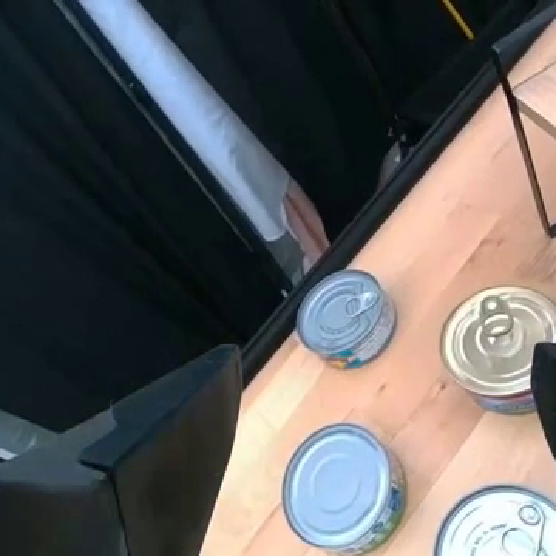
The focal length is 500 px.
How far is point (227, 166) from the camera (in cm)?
131.5
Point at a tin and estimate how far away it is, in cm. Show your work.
Location: (345, 476)
Endpoints: (288, 470), (404, 509)
Apparent size = sqrt((404 - 288)**2 + (509 - 470)**2) = 122 px
True size ~ 8.9 cm
Depth = focal length * true size / apparent size = 500 * 8.9 / 122 = 36.5 cm
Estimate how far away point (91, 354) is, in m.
1.317
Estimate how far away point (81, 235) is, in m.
1.181
